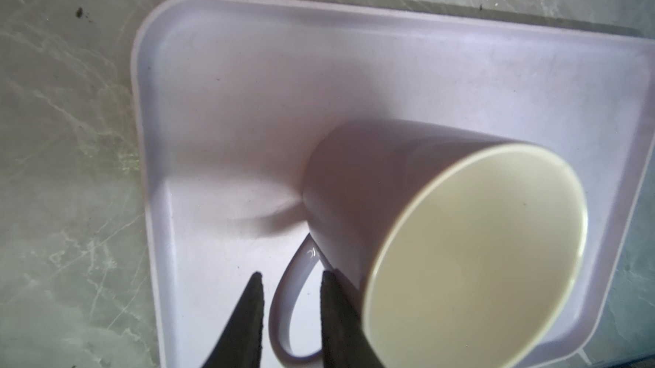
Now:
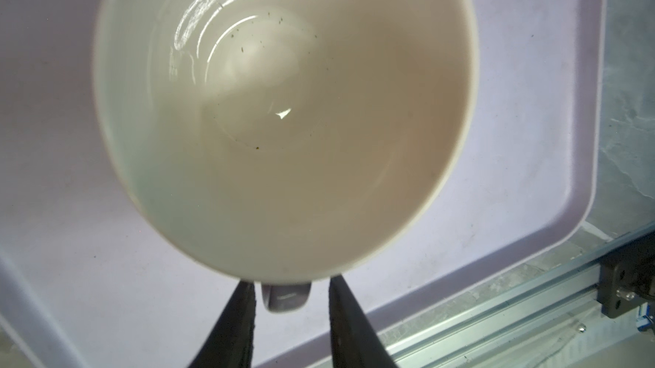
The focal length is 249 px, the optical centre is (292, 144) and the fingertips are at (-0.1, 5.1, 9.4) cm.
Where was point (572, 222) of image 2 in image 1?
[575, 344]
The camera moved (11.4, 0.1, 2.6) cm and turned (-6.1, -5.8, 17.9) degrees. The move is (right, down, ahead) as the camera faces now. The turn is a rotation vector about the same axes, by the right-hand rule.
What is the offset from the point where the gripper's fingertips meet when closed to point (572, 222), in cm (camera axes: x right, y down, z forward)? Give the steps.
Match in image 1: (575, 344)
Lens distortion: small
Without the rotation = (575, 344) rotated by (6.1, 5.8, -17.9) degrees = (670, 224)
Shift in x = 670 - 572 = 98 px
Pixels from centre = 670 - 292 = 378 px
Depth = (focal length · move right - pixels from centre · move ahead) / shift = (249 · 11.4 - 378 · 2.6) / 98 = (2838.6 - 982.8) / 98 = 1855.8 / 98 = 18.9 cm
Right of the camera ≈ 21.4 cm
Down from the camera ≈ 5.6 cm
Offset = (right, down, depth) - fingertips = (21.4, 5.6, 18.9) - (-0.1, 5.1, 9.4) = (21.5, 0.5, 9.5) cm
Is that point where the fingertips would close? no
